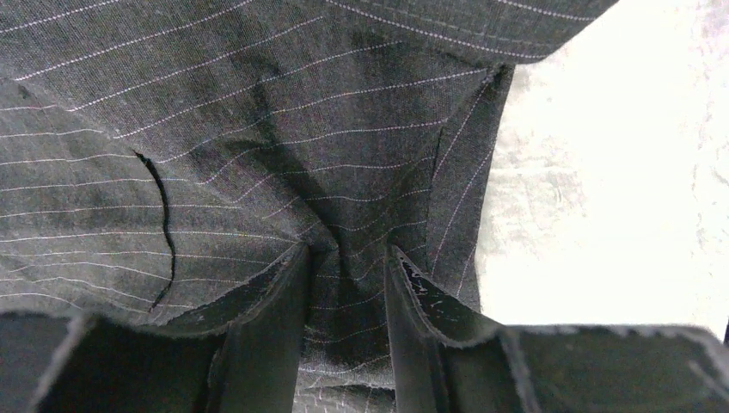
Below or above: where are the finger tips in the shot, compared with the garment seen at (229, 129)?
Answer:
Below
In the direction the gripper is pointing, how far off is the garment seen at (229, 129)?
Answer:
About 21 mm
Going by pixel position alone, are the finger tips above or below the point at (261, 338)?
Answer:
Above
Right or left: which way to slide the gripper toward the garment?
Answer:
Left
